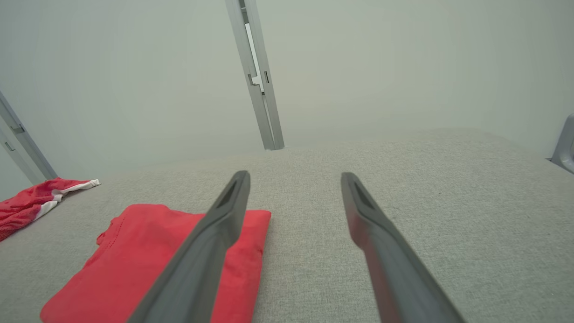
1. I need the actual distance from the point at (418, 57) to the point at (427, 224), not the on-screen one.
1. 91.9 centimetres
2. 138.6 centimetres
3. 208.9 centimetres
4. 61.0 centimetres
4.
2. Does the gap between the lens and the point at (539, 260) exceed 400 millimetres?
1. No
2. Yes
1.
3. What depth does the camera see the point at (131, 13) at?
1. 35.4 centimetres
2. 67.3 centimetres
2.
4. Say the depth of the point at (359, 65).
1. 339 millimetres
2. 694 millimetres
2.
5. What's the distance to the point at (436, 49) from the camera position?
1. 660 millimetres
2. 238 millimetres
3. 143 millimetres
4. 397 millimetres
1.
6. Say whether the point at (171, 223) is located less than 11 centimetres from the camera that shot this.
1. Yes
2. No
2.
